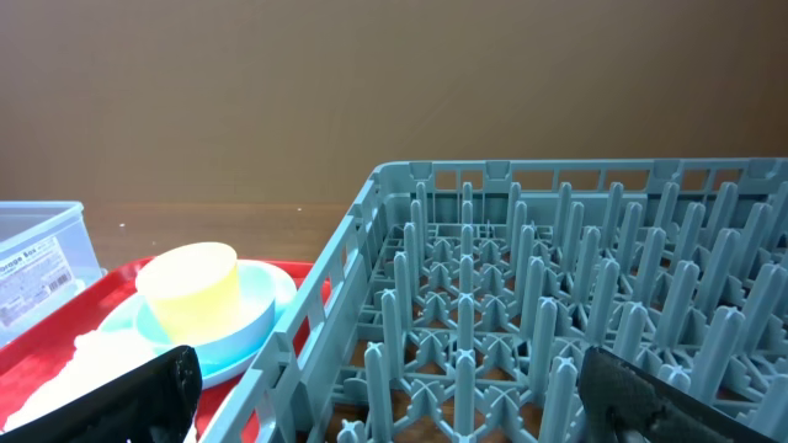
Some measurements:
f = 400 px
1. In this picture, how far from the camera is the red tray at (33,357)? No need to be exact.
roughly 38 cm
2. In this picture, how far from the camera is the blue bowl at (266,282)? No need to be exact.
roughly 37 cm
3. left or right to line up w/ the blue bowl?
left
4. Is the red tray on the gripper's right or left side?
left
